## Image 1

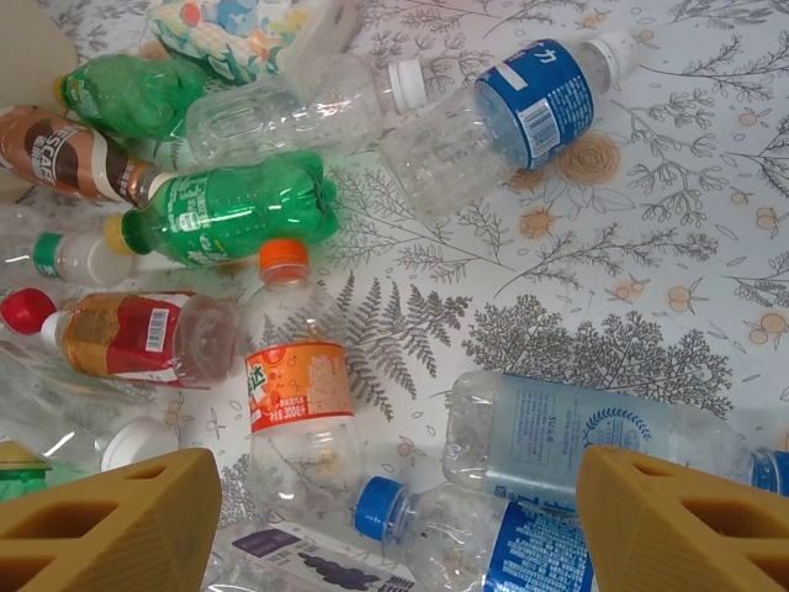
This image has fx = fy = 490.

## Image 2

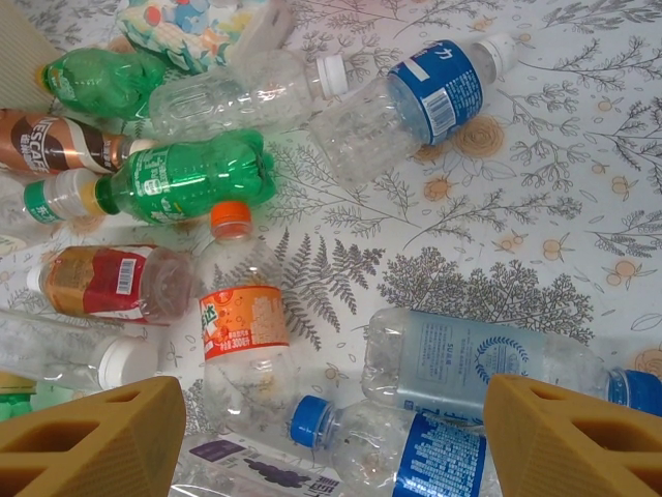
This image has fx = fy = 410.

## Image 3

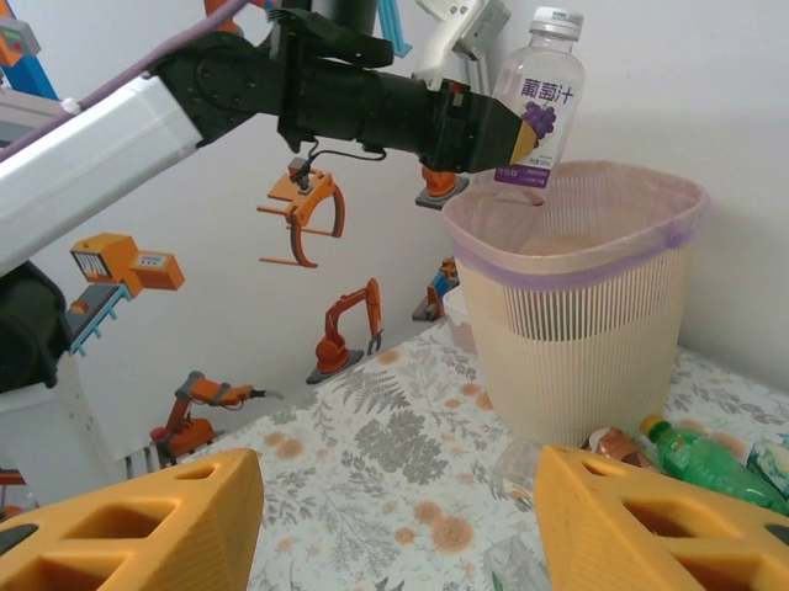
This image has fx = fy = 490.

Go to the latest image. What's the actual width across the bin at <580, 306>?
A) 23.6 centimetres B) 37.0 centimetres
A
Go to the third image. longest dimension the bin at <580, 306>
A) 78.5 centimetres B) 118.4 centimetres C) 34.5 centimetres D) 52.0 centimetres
C
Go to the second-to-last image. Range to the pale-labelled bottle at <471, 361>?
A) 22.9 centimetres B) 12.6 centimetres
A
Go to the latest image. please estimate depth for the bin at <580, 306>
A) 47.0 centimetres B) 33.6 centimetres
A
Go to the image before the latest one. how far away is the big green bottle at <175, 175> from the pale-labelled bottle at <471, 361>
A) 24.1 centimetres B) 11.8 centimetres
A
